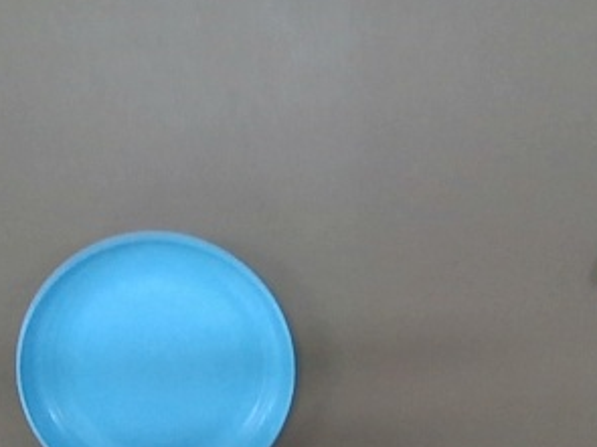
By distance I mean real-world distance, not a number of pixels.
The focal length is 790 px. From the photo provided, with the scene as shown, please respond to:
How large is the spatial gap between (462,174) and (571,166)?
8.1 cm

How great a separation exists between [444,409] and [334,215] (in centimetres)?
16.9

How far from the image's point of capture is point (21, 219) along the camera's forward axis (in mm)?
559

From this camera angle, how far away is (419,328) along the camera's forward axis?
0.583m

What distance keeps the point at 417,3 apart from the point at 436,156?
4.26 inches

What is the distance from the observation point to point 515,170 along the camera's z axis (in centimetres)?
58.0

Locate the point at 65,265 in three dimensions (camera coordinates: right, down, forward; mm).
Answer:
(-161, 30, 537)

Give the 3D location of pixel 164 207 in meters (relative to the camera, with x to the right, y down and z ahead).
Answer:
(-0.096, -0.011, 0.566)

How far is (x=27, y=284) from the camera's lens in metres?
0.562

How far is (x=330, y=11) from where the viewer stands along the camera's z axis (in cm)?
56.4

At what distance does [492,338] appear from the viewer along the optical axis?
587 mm

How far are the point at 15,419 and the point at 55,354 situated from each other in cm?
6.3

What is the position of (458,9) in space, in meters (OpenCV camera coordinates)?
(0.112, -0.150, 0.570)

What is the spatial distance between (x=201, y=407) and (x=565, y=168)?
319mm

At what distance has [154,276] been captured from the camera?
1.843 ft

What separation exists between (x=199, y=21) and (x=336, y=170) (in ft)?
0.468

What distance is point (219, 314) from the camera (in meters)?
0.567

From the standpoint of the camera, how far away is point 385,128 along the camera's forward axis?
1.878 feet
